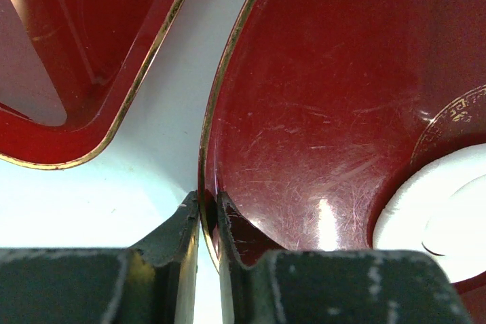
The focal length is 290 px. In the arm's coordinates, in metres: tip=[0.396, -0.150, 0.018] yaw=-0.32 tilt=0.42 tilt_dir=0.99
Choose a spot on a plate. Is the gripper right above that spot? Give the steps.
Plate: at (36, 64)
Spot straight below the gripper: (207, 194)
Error right in the image ≈ -0.067 m
Error up in the image ≈ 0.067 m
Image right, in the arm's axes = (cos(yaw), sin(yaw)) = (cos(-0.32), sin(-0.32)) = (0.949, -0.315)
Image up, in the arm's axes = (-sin(yaw), cos(yaw)) = (0.315, 0.949)
Move = error right * image right + error up * image up = -0.067 * (0.949, -0.315) + 0.067 * (0.315, 0.949) = (-0.042, 0.085) m
New position = tip + move = (0.396, -0.150) + (-0.042, 0.085) = (0.354, -0.065) m
Length of the move = sqrt((-0.042)^2 + 0.085^2) = 0.095 m
Lined up (within 0.02 m)? 0.095 >= 0.02, so no
